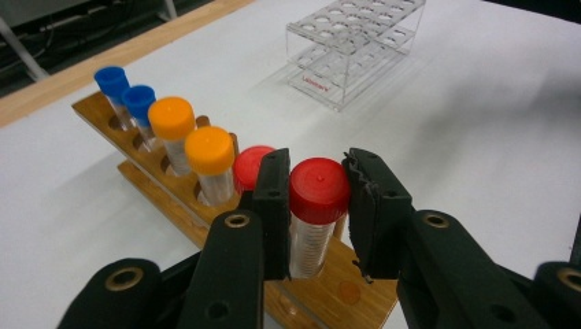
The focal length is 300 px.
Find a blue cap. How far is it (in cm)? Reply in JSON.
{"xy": [137, 98], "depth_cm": 16.1}
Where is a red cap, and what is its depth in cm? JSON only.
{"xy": [319, 183], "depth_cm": 8.7}
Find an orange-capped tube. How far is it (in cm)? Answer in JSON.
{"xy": [170, 113], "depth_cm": 14.2}
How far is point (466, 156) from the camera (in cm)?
28.5
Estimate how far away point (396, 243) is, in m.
0.07
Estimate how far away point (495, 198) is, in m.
0.26
